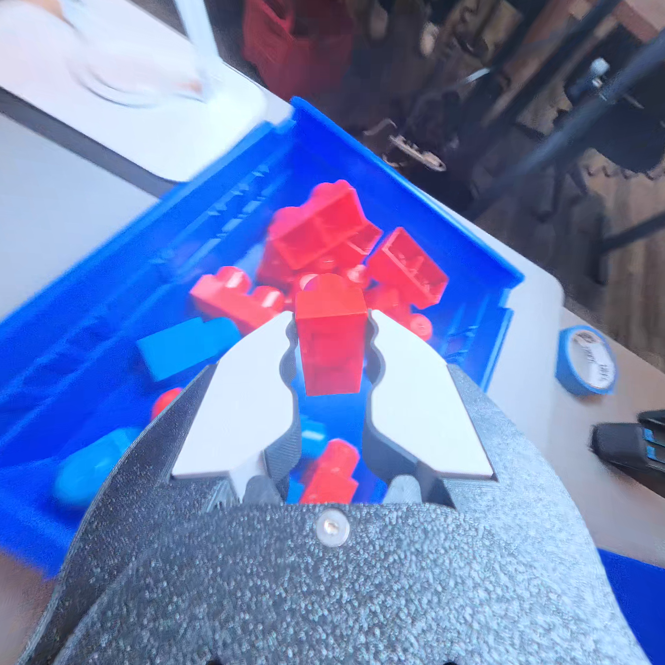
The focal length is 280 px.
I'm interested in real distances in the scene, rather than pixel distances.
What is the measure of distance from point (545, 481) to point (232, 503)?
70mm

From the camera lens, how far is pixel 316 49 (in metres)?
1.163

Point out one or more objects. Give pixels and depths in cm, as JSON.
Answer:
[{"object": "red block", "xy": [328, 341], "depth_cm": 13.1}, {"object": "blue tape roll", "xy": [584, 363], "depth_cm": 40.2}, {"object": "blue bin", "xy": [126, 288], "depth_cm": 15.3}]

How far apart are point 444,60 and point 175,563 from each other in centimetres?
261.7

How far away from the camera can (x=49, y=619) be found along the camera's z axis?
43 mm

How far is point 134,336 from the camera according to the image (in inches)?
7.18

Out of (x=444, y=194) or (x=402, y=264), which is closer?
(x=402, y=264)

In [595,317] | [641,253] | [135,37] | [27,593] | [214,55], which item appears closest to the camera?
[27,593]

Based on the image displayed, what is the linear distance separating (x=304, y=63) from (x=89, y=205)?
1426 mm

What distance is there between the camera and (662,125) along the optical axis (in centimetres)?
126.8

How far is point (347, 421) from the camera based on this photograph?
243mm

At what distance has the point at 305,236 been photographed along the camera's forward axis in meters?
0.204

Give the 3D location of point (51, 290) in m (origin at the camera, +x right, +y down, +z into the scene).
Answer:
(-0.122, -0.018, 0.121)

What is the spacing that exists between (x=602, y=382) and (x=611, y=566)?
21.0 centimetres

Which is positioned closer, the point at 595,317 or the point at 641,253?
the point at 595,317

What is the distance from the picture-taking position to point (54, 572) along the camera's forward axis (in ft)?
0.433

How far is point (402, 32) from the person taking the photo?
1.749 meters

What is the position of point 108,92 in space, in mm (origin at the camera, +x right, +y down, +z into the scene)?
(-206, -221, 258)
